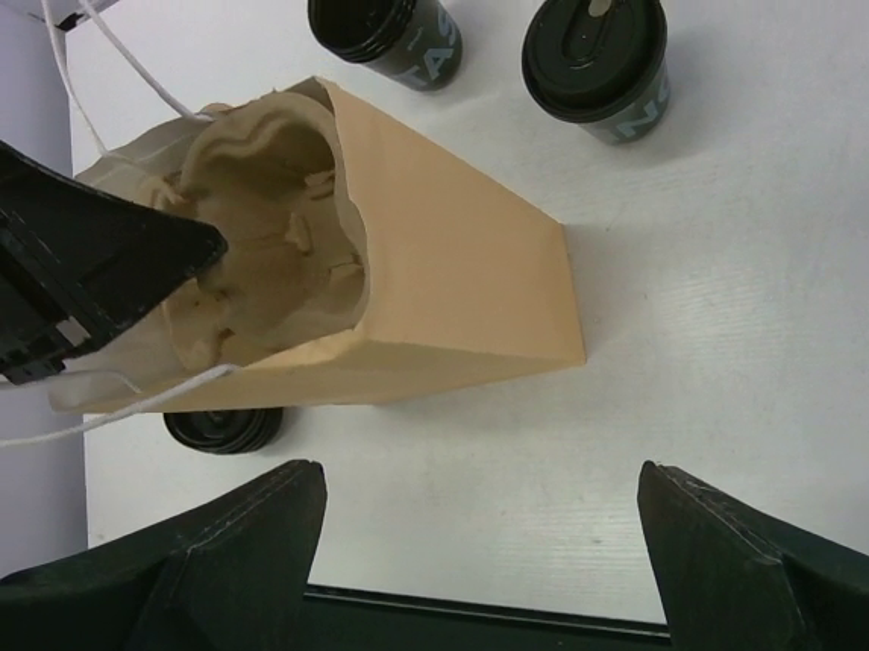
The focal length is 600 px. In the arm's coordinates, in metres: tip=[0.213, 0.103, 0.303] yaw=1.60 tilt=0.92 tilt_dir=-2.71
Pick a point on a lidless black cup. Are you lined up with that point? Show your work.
Lidless black cup: pixel (405, 38)
Going straight down, the gripper lands at: (677, 372)
Offset right in the picture ~ -0.183 m
Offset up in the picture ~ 0.242 m
Picture right, in the arm's axes = (cos(yaw), sin(yaw)) = (cos(1.60), sin(1.60)) = (-0.029, 1.000)
Picture up, in the arm's axes = (-sin(yaw), cos(yaw)) = (-1.000, -0.029)
Move = offset right * picture right + offset up * picture up = -0.183 * (-0.029, 1.000) + 0.242 * (-1.000, -0.029) = (-0.237, -0.190) m
Goal = tip + move = (0.213, 0.103) + (-0.237, -0.190) = (-0.024, -0.087) m
Length of the move = sqrt((-0.237)**2 + (-0.190)**2) = 0.304 m
Lined up (within 0.02 m)? 0.304 >= 0.02, so no
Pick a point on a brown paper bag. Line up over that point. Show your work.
Brown paper bag: pixel (385, 273)
Going straight down, the gripper lands at: (677, 372)
Offset right in the picture ~ -0.076 m
Offset up in the picture ~ 0.050 m
Picture right, in the arm's axes = (cos(yaw), sin(yaw)) = (cos(1.60), sin(1.60)) = (-0.029, 1.000)
Picture up, in the arm's axes = (-sin(yaw), cos(yaw)) = (-1.000, -0.029)
Move = offset right * picture right + offset up * picture up = -0.076 * (-0.029, 1.000) + 0.050 * (-1.000, -0.029) = (-0.048, -0.077) m
Goal = tip + move = (0.213, 0.103) + (-0.048, -0.077) = (0.165, 0.026) m
Length of the move = sqrt((-0.048)**2 + (-0.077)**2) = 0.091 m
Already lined up (within 0.02 m)? 0.091 >= 0.02, so no
